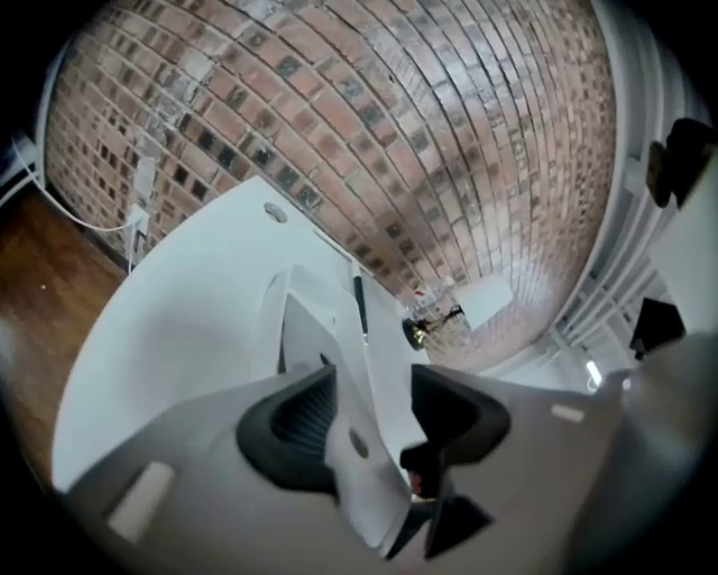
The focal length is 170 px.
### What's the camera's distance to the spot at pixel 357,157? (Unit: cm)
32.7 centimetres

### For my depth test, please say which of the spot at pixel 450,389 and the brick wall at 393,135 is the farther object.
the brick wall at 393,135

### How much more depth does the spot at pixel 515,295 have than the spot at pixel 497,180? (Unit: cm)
49.1 centimetres

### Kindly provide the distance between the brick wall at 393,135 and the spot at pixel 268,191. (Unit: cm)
30.3 centimetres

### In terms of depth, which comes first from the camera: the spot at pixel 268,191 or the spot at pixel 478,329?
the spot at pixel 268,191

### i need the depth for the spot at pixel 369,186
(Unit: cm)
37.9 centimetres

